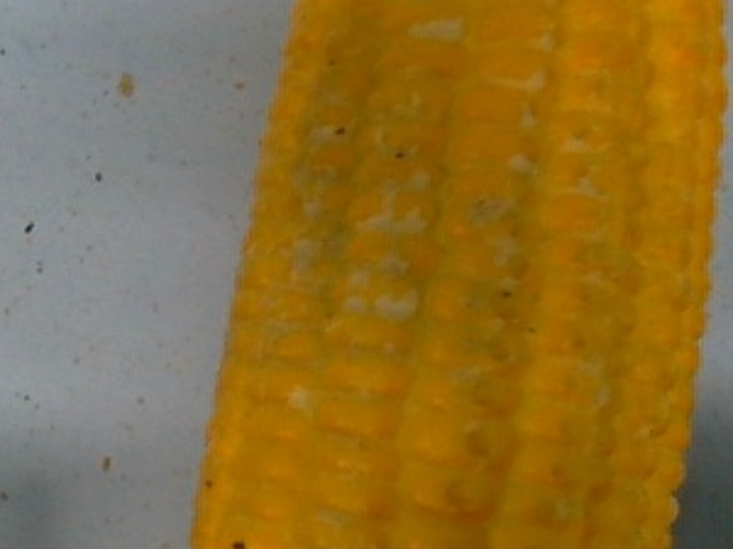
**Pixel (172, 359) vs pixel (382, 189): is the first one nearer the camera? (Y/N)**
N

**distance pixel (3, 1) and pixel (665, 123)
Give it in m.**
Approx. 0.085 m

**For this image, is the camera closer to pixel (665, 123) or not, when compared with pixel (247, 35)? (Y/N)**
Y

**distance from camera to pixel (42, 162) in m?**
Approx. 0.126 m

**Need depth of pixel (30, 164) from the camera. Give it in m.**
Approx. 0.126 m

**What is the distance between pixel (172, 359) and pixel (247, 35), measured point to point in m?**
Approx. 0.044 m

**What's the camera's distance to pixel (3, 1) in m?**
Approx. 0.127 m

